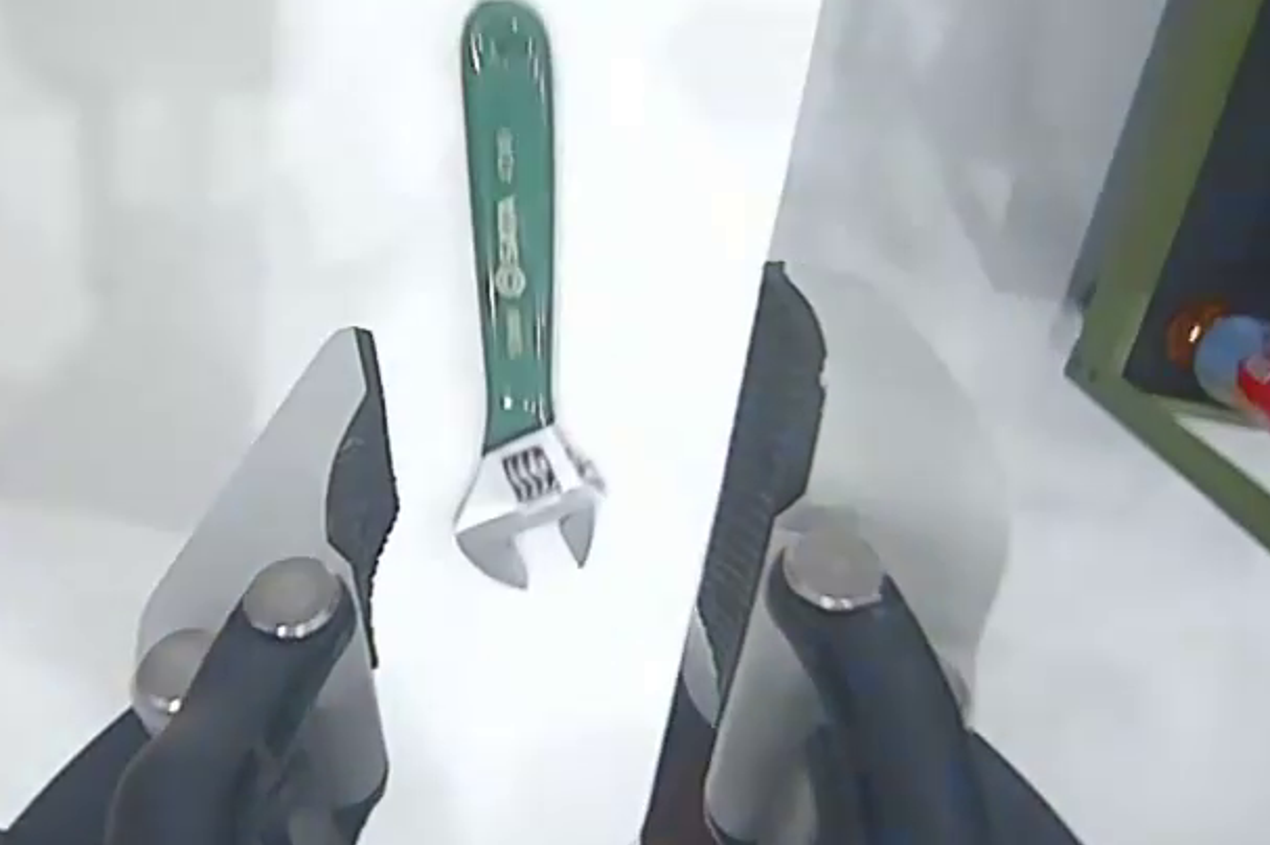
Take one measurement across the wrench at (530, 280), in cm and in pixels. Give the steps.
True size ≈ 15.6 cm
Edges: (525, 589), (535, 11)
Apparent size = √((535 - 525)² + (589 - 11)²) = 578 px
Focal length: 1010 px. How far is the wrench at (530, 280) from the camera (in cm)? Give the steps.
Depth = focal length · true size / apparent size = 1010 · 15.6 / 578 = 27.3 cm
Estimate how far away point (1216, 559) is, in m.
0.978
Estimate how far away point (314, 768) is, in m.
0.080
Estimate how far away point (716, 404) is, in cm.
26.7
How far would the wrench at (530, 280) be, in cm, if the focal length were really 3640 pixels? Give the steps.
Depth = focal length · true size / apparent size = 3640 · 15.6 / 578 = 98.2 cm
